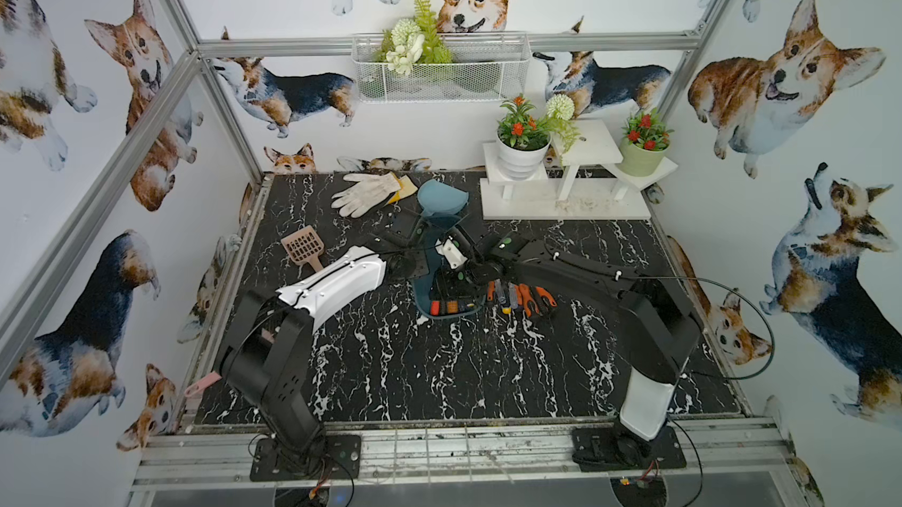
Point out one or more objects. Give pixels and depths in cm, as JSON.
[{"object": "brown slotted scoop", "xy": [305, 245], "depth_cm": 107.2}, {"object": "white stepped stand", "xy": [582, 176], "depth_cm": 123.9}, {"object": "green potted red flowers", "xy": [647, 138], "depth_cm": 93.3}, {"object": "yellow cloth", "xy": [406, 188], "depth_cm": 118.6}, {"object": "white potted red flowers", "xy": [522, 138], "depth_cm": 88.8}, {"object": "green white artificial plant", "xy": [407, 42], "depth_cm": 81.1}]
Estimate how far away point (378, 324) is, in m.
0.925
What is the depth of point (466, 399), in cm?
82.1
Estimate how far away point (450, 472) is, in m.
0.742
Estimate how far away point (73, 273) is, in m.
0.573
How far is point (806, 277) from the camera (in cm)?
72.0
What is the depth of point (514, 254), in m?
0.636
